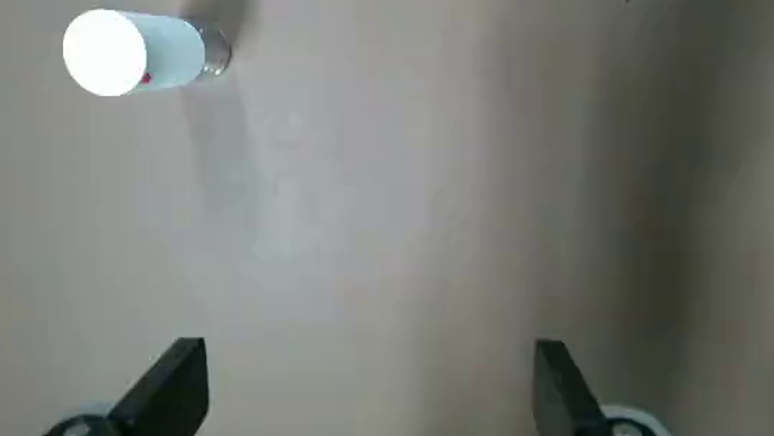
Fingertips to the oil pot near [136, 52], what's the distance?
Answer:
314 millimeters
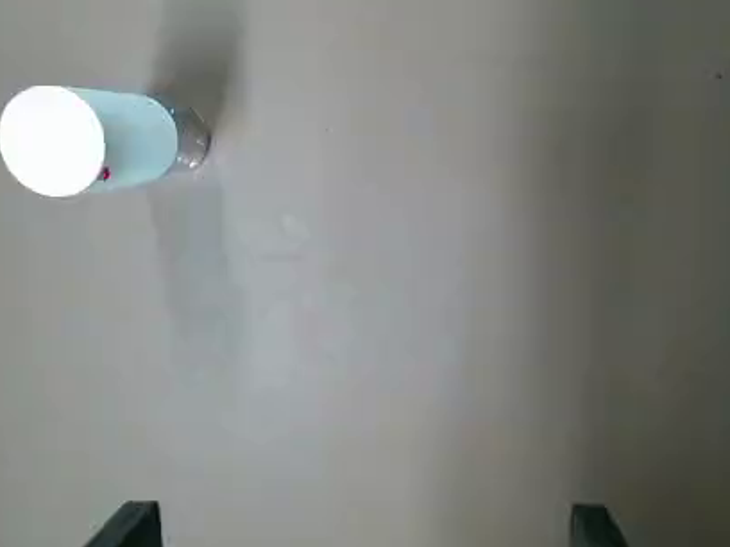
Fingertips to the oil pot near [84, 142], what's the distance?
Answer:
301 millimeters
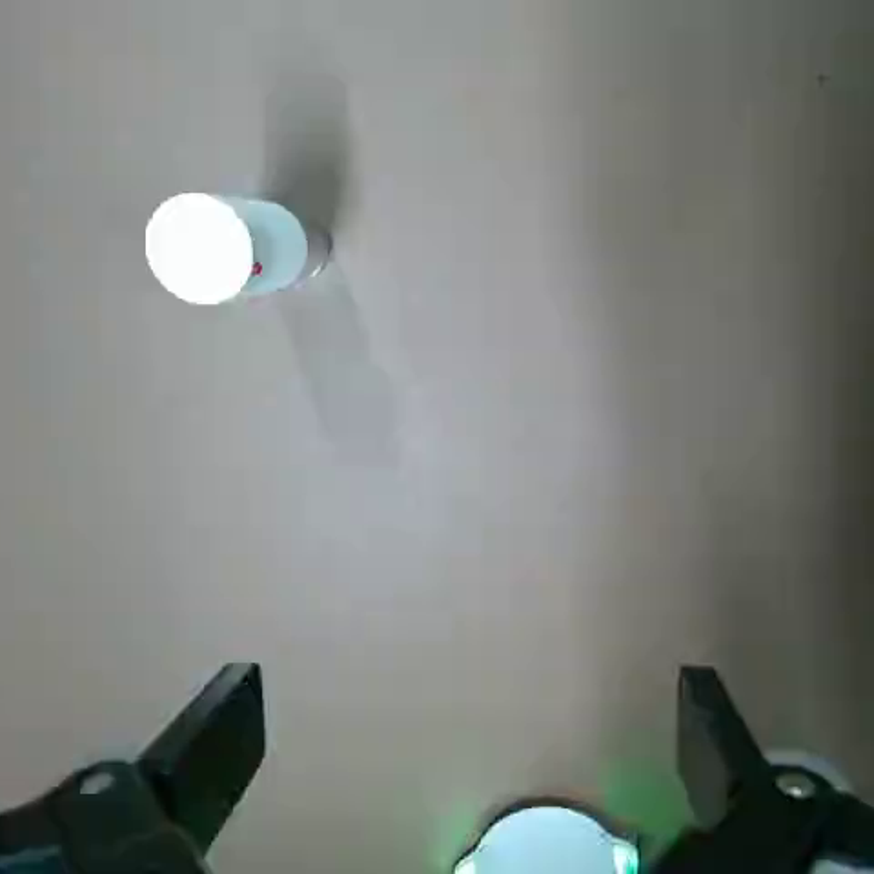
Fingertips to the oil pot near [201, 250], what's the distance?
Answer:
321 millimeters
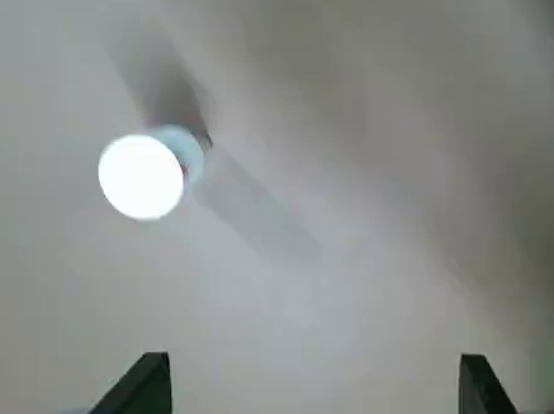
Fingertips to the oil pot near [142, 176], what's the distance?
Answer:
256 millimeters
